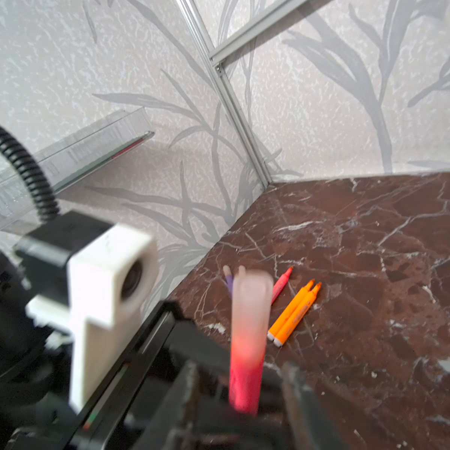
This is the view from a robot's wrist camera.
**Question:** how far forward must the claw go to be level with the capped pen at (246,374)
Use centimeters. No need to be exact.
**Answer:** 1 cm

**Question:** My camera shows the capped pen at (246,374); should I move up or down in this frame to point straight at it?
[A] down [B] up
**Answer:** [A]

